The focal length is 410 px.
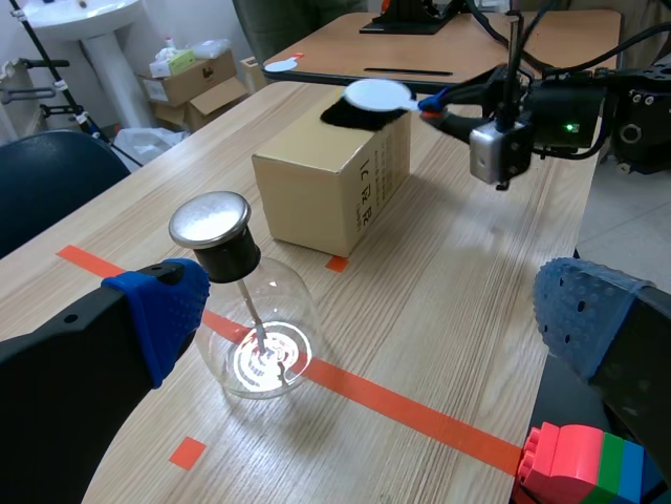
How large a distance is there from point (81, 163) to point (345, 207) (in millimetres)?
454

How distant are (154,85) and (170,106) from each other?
0.397 ft

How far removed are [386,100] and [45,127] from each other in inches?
90.35

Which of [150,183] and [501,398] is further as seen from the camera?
[150,183]

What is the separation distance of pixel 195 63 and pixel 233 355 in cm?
222.2

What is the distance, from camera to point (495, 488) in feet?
0.844

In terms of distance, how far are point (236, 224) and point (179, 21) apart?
8.214 feet

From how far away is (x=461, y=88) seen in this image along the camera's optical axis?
14.49 inches

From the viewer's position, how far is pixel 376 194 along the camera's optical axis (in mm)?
449

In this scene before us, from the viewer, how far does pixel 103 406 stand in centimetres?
7.8

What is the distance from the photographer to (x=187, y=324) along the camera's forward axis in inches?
4.07

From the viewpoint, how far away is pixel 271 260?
0.963 ft

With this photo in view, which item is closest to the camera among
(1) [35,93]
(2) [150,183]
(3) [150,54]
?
(2) [150,183]

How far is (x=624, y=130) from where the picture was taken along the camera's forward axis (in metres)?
0.327

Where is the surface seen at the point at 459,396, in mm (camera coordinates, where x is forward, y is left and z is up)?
(304, -90, -101)

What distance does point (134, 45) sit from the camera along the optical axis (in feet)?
7.217

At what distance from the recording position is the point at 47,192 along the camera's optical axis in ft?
1.863

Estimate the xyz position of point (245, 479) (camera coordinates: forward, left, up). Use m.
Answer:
(0.279, 0.063, -0.150)

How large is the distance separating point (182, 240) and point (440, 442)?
0.215 m

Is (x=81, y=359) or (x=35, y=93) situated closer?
(x=81, y=359)

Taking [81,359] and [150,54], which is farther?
[150,54]

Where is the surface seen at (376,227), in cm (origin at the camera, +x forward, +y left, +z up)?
(45.6, -4.2, 3.6)

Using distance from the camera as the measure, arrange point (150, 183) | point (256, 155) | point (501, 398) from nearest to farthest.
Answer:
point (501, 398) → point (256, 155) → point (150, 183)
